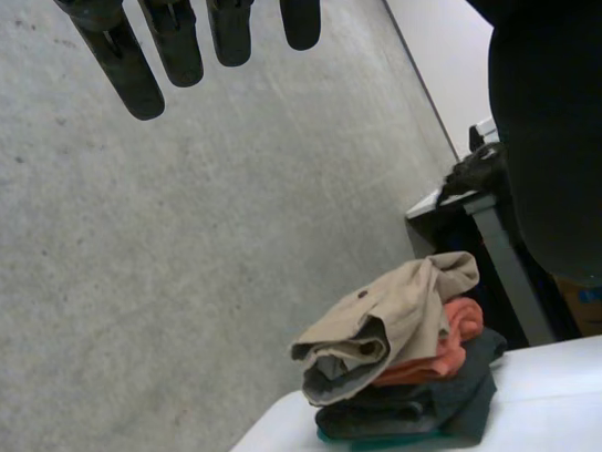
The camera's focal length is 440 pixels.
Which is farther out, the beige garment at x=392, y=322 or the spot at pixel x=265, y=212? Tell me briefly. The spot at pixel x=265, y=212 lies farther out.
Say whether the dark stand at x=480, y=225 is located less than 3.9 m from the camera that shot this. yes
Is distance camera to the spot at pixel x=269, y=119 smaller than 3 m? yes
